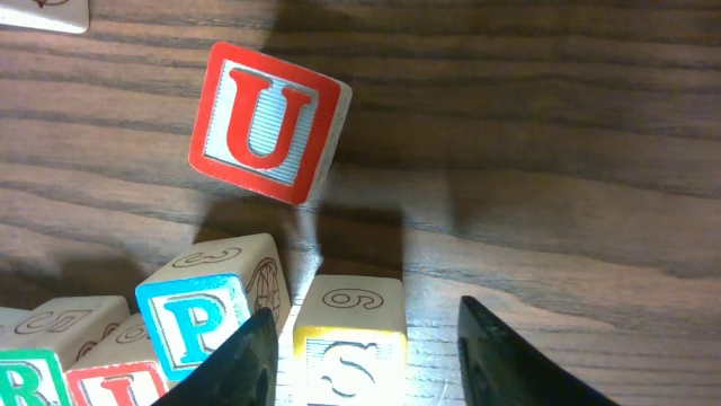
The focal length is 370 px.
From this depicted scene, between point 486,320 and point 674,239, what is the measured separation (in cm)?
8.0

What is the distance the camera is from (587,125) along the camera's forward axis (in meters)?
0.106

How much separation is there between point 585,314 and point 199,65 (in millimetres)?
146

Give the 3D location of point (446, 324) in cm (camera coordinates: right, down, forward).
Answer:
(3.1, 4.2, 12.5)

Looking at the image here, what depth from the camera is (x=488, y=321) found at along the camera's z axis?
76mm

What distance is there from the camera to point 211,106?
82 mm

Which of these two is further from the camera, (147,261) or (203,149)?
(147,261)

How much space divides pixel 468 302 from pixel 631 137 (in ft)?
0.234

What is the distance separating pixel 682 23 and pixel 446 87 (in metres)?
0.064

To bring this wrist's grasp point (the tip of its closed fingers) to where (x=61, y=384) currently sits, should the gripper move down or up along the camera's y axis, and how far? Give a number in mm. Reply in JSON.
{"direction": "down", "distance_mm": 18}

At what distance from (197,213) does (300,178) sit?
5.5 centimetres

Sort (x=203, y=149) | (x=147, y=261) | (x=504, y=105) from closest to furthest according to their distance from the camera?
(x=203, y=149) → (x=504, y=105) → (x=147, y=261)

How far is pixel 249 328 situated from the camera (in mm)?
78

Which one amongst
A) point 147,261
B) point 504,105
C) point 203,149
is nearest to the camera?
point 203,149

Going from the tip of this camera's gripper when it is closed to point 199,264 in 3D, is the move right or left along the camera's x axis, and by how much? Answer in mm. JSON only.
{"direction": "left", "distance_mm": 43}

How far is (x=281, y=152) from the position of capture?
84mm

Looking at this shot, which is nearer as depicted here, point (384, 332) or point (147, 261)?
point (384, 332)

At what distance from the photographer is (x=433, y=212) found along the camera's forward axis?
116 mm

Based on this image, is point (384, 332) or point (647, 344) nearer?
point (384, 332)

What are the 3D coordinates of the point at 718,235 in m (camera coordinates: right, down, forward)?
(0.111, 0.010, 0.111)

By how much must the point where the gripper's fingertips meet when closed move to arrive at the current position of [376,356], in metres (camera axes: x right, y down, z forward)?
(0.005, 0.002, -0.009)

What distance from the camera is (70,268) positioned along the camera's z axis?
0.427 ft

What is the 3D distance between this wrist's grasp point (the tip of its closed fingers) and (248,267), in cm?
3.3

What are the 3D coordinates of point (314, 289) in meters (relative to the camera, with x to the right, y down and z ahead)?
(-0.012, 0.026, 0.107)

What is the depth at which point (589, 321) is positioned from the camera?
0.396ft

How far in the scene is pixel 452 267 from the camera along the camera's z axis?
0.120 meters

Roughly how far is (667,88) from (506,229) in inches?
2.32
